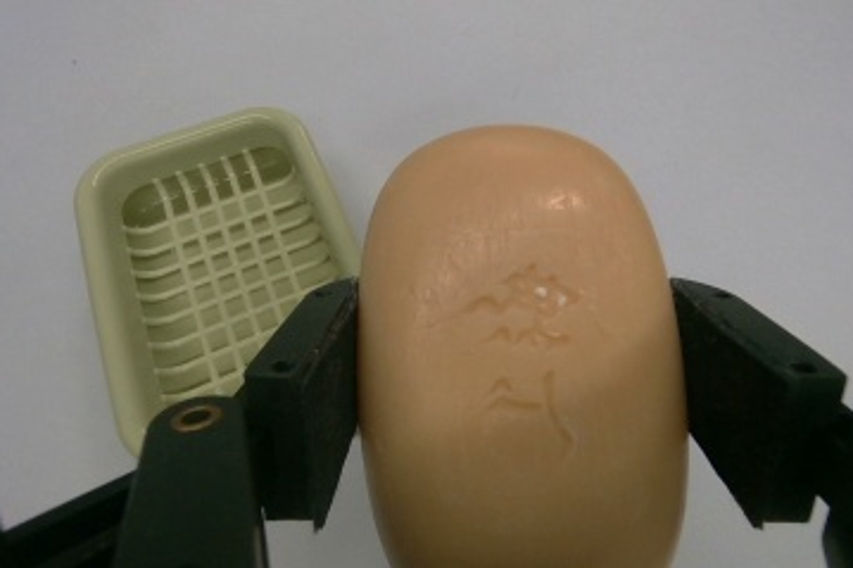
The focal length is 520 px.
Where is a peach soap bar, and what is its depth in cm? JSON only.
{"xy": [526, 431], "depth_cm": 7.4}
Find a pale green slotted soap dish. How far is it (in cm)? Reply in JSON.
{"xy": [217, 234], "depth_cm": 19.5}
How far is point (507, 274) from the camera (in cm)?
7.9
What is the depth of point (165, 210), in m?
0.198
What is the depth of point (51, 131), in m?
0.229
